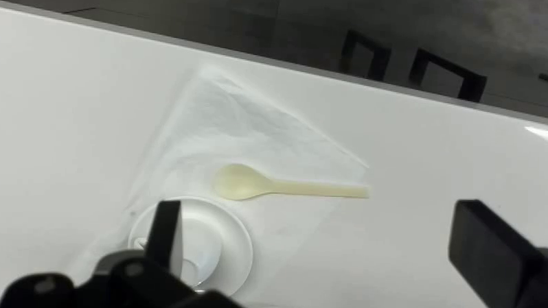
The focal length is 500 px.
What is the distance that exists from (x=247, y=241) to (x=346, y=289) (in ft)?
0.380

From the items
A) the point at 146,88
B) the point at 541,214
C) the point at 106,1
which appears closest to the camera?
the point at 146,88

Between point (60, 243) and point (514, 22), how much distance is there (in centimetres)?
112.8

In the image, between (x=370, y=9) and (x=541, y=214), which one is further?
(x=370, y=9)

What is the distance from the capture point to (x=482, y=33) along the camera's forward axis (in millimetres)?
1232

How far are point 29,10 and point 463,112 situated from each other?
0.386m

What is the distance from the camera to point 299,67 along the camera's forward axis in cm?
44.1

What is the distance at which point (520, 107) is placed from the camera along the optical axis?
129.8 cm

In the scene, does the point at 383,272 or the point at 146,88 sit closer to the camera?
the point at 146,88

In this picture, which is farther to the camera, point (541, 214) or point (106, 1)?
point (106, 1)

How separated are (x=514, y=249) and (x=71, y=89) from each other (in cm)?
40.0

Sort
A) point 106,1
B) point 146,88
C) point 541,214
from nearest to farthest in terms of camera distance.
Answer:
point 146,88
point 541,214
point 106,1

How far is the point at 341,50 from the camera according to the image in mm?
1238

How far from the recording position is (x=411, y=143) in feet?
1.513

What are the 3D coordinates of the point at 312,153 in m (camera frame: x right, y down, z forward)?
(0.034, -0.001, 0.460)

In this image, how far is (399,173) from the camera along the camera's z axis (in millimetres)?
471

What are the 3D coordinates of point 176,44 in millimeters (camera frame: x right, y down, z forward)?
(-85, -94, 428)

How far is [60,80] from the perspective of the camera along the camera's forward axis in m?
0.437

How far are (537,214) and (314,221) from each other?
20.2cm

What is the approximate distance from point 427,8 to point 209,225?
36.56 inches

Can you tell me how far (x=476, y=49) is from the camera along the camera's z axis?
1245mm

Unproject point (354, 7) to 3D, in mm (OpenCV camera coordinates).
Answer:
(186, -342, 1203)

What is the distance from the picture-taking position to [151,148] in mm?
460
